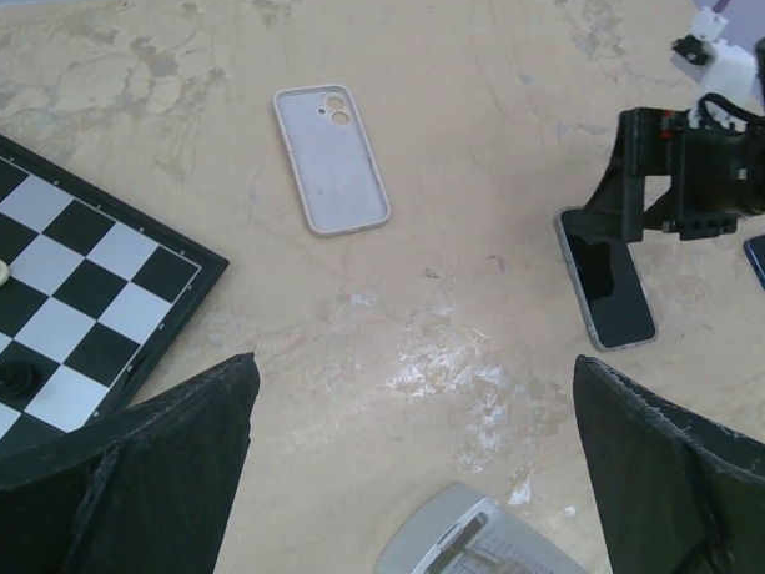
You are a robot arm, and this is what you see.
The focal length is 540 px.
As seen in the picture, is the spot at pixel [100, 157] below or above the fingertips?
The spot at pixel [100, 157] appears above the fingertips in the picture.
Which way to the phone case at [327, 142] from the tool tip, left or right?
That's left.
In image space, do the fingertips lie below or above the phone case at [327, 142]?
The fingertips appear below the phone case at [327, 142] in the photo.
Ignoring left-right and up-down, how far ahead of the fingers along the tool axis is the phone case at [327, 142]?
35.1 centimetres along the approach axis.
